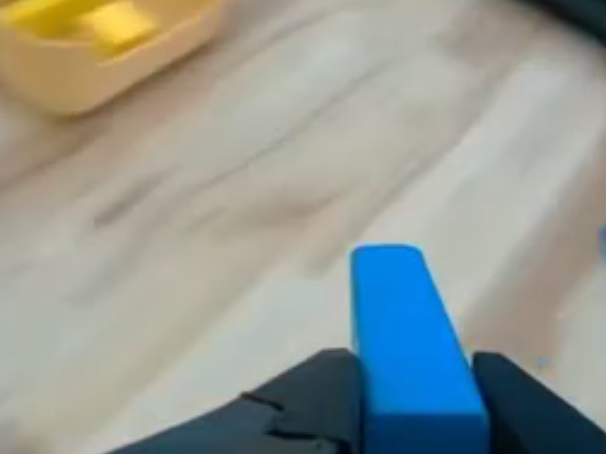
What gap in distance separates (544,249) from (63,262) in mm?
260

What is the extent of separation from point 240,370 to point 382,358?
0.873ft

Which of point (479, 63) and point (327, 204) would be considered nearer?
point (327, 204)

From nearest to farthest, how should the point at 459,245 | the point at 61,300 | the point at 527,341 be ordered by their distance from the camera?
the point at 61,300, the point at 527,341, the point at 459,245

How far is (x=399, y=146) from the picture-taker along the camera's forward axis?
0.475 meters

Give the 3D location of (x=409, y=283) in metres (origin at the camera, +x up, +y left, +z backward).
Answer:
(-0.010, -0.018, -0.131)

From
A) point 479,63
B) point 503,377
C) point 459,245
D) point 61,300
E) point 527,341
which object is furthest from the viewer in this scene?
point 479,63

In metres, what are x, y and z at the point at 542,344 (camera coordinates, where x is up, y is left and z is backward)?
(-0.061, -0.124, -0.398)

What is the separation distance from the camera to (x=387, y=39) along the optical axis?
0.541 meters

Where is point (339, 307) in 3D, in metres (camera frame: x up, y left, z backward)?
(-0.041, -0.018, -0.390)

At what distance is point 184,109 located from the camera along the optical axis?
1.512ft

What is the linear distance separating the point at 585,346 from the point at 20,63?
32.9 centimetres

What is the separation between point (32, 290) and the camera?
365 mm

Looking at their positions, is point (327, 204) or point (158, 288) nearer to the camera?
point (158, 288)

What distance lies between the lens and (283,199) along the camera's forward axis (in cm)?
43.0

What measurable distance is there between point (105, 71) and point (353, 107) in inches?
6.01

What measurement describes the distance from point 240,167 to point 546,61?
257 millimetres

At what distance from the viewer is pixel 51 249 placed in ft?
1.253

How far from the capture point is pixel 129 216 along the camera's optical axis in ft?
1.324

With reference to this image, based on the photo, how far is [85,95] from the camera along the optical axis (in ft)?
1.398

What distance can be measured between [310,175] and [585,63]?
9.89 inches

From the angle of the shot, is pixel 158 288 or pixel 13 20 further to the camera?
pixel 13 20

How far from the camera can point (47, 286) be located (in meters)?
0.368
